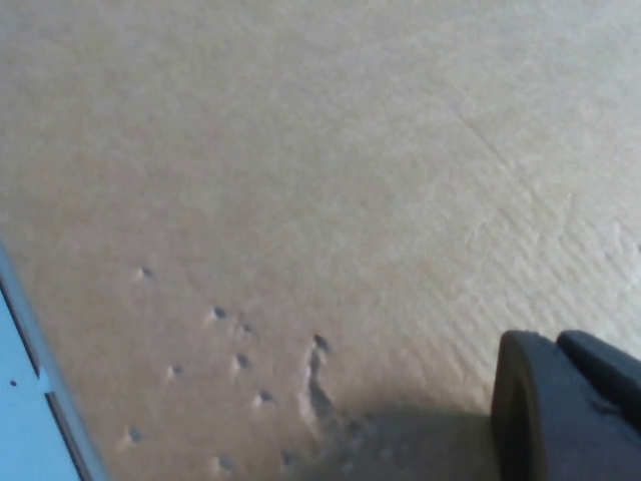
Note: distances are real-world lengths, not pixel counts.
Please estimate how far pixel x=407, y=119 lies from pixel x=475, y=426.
It's about 8.4 cm.
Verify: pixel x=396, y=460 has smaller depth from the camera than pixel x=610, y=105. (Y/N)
Y
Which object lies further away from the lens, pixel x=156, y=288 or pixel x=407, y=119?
Pixel x=407, y=119.
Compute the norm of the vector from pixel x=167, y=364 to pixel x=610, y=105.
Close to 15.3 cm.
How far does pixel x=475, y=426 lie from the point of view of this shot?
Estimated at 12.3 cm.
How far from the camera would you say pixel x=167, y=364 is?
Roughly 11.9 cm.
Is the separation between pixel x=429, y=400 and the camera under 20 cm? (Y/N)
Y
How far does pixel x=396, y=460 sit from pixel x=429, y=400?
I get 1.5 cm.
